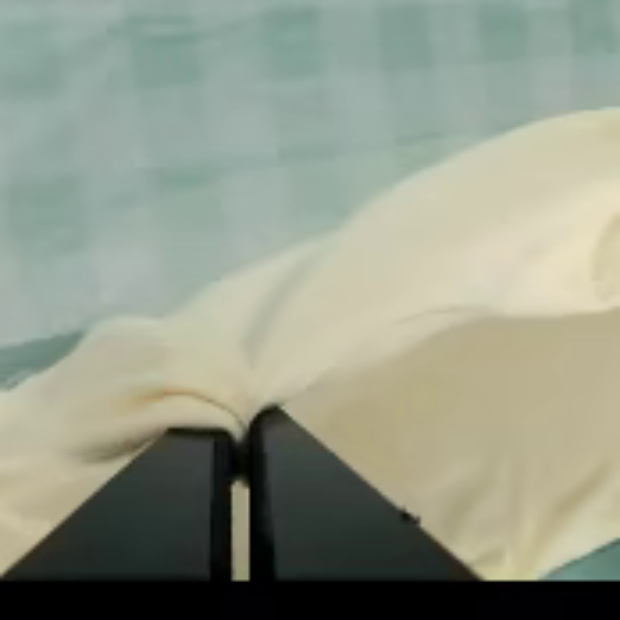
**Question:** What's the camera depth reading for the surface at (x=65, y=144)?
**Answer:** 43.3 centimetres

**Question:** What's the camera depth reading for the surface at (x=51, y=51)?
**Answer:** 42.9 centimetres

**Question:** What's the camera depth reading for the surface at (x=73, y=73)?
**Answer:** 43.4 centimetres

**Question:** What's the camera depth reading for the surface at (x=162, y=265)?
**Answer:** 45.8 centimetres

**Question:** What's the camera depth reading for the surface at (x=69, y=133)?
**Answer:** 43.4 centimetres

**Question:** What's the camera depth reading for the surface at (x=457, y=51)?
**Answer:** 55.0 centimetres

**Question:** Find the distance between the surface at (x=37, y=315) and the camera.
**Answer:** 42.7 centimetres

